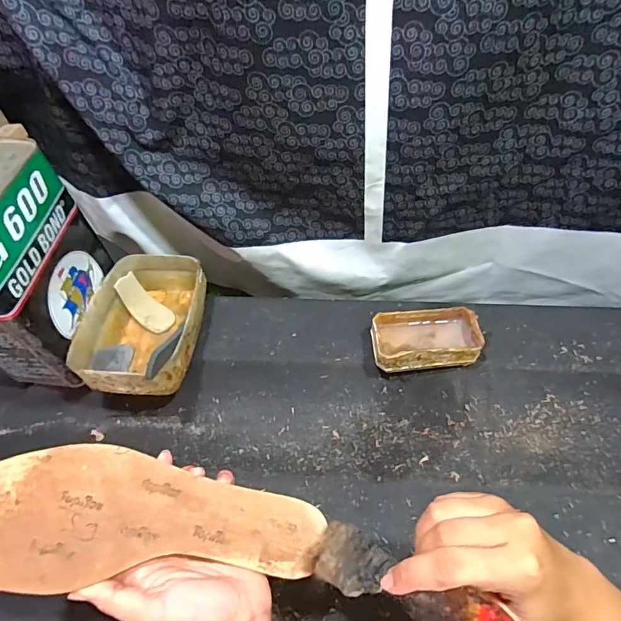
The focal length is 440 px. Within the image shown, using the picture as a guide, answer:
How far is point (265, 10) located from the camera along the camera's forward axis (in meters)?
0.469

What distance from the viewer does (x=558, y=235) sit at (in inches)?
28.25

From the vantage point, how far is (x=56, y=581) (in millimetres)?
277

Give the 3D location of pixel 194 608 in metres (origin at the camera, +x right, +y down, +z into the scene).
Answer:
(-0.071, 0.184, 0.275)

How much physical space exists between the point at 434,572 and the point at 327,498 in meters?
0.233

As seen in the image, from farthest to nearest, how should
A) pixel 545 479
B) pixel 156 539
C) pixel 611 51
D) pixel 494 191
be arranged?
pixel 494 191
pixel 611 51
pixel 545 479
pixel 156 539

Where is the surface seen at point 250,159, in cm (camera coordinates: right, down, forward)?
(-8.5, -21.9, 63.2)

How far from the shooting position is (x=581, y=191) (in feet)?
2.135

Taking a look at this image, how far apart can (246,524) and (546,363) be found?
40.1 centimetres

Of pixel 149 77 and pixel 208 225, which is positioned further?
pixel 208 225

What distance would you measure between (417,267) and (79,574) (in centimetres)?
64.5

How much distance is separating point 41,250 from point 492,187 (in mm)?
604

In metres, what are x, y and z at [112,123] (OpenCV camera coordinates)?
(-0.271, -0.258, 0.609)

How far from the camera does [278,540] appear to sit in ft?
1.059

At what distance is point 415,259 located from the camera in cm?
75.8

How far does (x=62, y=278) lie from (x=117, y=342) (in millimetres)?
113

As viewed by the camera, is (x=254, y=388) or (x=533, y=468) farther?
(x=254, y=388)

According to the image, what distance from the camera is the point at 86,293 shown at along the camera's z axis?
1.765 ft

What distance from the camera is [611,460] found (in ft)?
1.552

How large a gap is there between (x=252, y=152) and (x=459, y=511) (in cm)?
53.0

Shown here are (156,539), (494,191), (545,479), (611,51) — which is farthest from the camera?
(494,191)

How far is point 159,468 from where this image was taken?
12.59 inches

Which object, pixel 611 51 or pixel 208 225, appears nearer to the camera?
pixel 611 51
